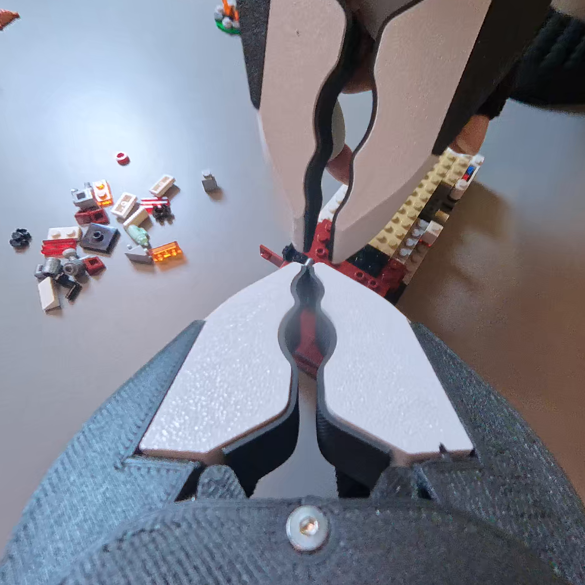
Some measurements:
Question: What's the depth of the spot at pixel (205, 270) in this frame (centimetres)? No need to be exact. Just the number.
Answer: 21

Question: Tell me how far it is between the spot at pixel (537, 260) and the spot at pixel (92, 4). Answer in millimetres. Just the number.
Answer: 404

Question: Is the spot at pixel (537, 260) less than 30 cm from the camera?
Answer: yes

